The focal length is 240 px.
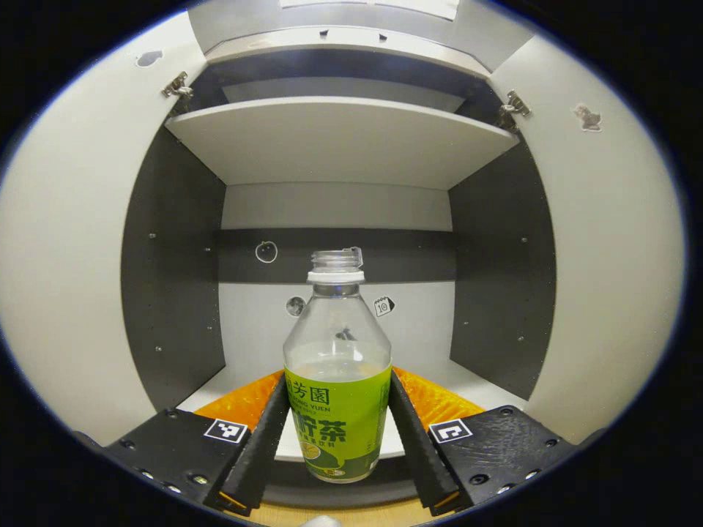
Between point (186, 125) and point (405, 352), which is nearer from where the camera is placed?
point (186, 125)

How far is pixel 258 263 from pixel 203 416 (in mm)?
373

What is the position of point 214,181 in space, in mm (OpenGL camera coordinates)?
(-250, 175, -355)

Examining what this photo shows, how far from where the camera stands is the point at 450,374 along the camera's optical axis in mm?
382

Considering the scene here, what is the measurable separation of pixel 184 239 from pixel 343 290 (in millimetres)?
291

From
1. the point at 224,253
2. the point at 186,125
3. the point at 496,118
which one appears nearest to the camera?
the point at 186,125

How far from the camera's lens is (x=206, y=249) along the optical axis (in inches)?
13.75

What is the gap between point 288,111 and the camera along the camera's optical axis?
213mm

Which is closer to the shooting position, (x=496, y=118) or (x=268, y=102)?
(x=268, y=102)

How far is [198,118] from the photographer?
183mm

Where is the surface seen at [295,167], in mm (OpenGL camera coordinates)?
(-96, 191, -371)

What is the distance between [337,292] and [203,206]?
0.345 m

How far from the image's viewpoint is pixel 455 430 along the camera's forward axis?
6.2cm

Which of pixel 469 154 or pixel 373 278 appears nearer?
pixel 469 154

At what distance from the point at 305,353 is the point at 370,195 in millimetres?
409

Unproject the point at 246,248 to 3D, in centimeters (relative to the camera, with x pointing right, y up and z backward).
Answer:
(-19.8, 3.3, -41.0)

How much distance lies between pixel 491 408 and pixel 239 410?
336mm

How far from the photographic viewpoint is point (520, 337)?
0.260 meters

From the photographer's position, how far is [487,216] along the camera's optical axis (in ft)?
1.151

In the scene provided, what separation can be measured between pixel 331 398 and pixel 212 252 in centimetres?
38.5

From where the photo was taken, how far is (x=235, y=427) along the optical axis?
0.063 m

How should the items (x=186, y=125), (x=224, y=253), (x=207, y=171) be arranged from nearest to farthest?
(x=186, y=125) < (x=207, y=171) < (x=224, y=253)

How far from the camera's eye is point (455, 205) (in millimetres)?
454
